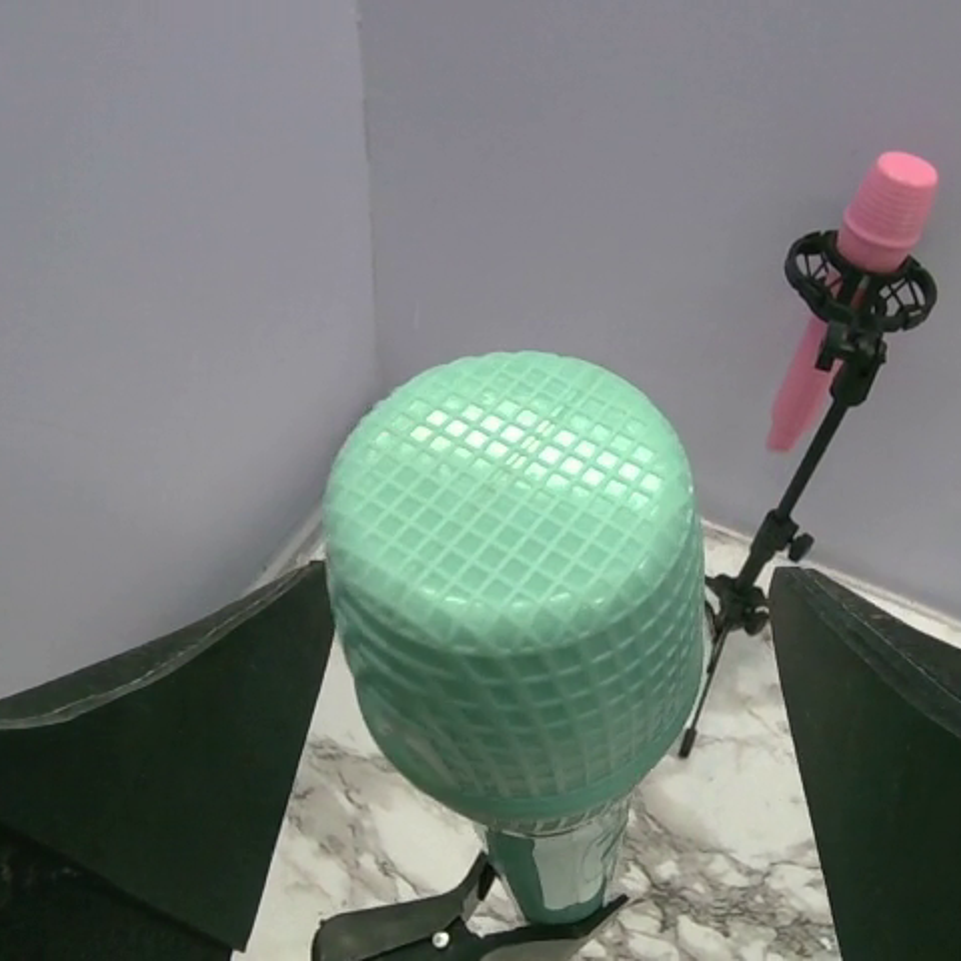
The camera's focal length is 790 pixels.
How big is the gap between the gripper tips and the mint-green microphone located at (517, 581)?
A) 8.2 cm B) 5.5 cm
A) 8.2 cm
